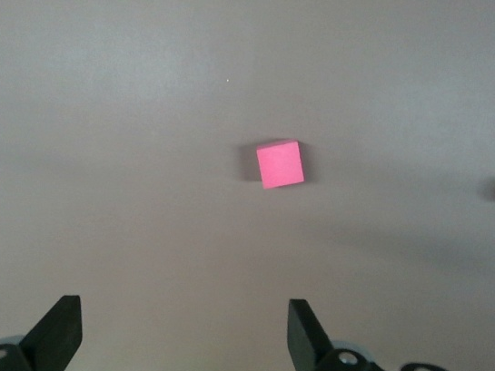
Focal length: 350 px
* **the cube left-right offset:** Right: 11.5 cm.
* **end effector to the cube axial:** 35.0 cm.
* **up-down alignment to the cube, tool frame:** Up: 7.1 cm.
